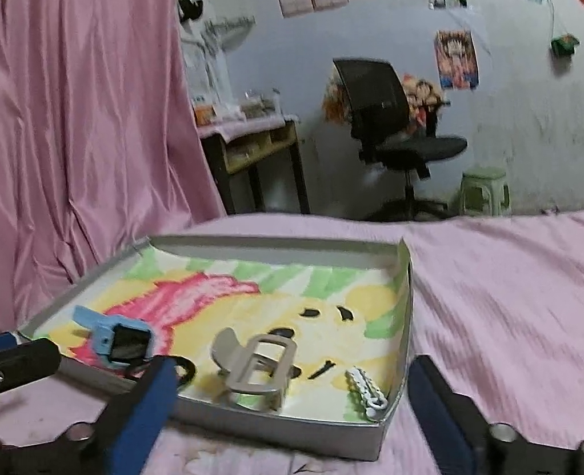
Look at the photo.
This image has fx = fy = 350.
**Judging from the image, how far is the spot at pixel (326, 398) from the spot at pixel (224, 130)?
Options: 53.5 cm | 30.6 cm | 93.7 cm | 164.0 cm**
93.7 cm

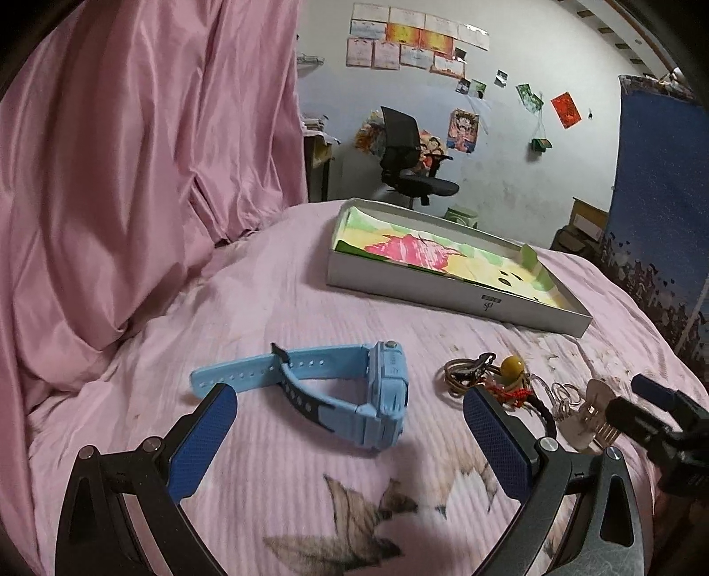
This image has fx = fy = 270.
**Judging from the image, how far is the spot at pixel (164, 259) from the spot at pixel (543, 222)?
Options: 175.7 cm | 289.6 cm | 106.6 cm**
289.6 cm

